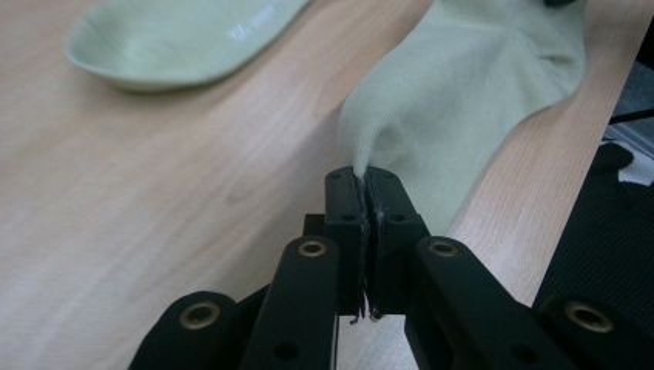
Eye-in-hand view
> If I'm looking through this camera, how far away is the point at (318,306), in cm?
5.8 centimetres
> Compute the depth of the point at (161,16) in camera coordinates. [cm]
18.1 centimetres
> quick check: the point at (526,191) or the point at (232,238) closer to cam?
the point at (232,238)
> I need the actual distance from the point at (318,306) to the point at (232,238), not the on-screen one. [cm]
8.5 centimetres
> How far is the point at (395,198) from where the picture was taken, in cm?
9.2 centimetres
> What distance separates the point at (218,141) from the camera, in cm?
15.2 centimetres
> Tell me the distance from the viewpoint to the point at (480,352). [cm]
4.8 centimetres
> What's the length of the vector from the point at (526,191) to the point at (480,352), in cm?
13.9 centimetres
